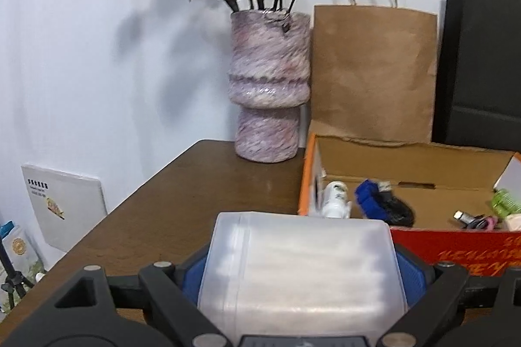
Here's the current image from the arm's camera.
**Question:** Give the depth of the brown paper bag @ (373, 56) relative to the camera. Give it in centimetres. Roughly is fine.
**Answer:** 48 cm.

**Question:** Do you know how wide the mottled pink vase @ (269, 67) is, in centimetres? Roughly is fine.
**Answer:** 12 cm.

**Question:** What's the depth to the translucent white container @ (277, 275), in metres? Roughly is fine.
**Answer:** 0.10 m.

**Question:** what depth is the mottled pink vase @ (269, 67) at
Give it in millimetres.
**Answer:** 449 mm.

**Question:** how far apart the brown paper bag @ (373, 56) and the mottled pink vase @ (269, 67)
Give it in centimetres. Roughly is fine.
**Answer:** 16 cm.

